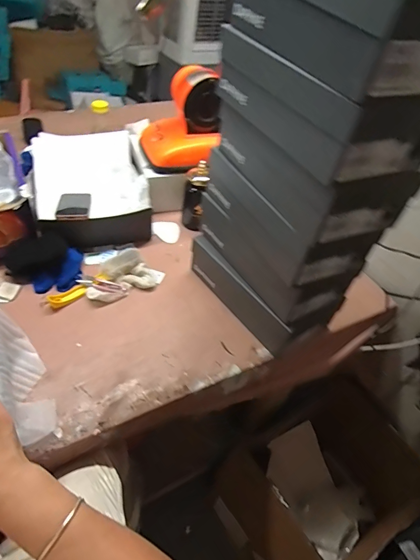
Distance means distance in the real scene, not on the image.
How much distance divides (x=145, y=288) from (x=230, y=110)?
15.39 inches

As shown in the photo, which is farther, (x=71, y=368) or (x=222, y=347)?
(x=222, y=347)

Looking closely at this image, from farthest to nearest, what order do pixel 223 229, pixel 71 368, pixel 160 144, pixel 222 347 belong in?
pixel 160 144, pixel 223 229, pixel 222 347, pixel 71 368

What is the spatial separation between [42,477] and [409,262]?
2.665 feet

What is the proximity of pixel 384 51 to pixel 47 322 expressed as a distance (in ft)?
2.213

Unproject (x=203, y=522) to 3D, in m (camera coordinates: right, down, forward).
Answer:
(-0.020, 0.700, 1.079)

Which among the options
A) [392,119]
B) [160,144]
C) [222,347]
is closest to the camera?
[392,119]

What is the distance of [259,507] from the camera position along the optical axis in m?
0.858

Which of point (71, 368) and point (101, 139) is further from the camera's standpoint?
point (101, 139)

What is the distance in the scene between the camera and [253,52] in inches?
24.58

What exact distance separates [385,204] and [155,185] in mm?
581

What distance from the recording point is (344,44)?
666mm

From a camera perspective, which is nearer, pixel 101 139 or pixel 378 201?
pixel 378 201

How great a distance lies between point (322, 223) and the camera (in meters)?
0.509

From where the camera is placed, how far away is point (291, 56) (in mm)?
656

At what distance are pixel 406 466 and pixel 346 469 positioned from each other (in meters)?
0.179

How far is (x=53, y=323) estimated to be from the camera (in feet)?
2.408

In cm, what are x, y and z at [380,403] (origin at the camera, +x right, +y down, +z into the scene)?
(42.7, 31.1, 98.0)

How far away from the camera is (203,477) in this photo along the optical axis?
1.095m

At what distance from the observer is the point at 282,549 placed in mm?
808

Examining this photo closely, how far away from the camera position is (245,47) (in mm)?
610

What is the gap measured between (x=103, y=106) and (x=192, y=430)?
90.4 centimetres

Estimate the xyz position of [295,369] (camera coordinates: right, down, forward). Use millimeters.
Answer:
(180, 191, 819)
